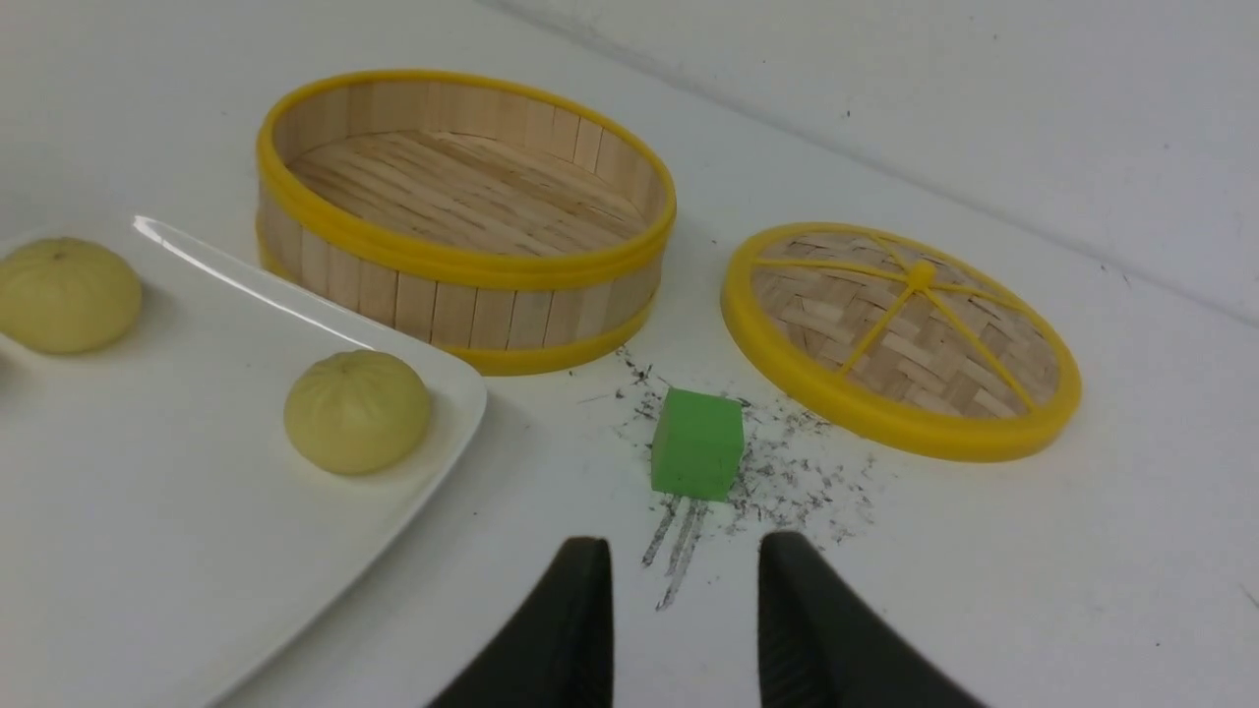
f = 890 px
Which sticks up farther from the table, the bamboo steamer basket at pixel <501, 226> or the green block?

The bamboo steamer basket.

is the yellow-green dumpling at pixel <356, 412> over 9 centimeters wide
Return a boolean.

False

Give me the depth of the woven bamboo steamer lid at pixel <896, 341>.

49.7 centimeters.

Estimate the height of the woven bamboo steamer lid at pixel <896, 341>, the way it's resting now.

4.1 centimeters.

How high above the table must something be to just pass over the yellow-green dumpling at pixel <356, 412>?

4.4 centimeters.

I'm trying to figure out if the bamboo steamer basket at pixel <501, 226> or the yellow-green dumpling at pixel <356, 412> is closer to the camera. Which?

The yellow-green dumpling.

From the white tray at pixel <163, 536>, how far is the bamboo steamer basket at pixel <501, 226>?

24.9 centimeters.

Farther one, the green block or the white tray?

The green block.

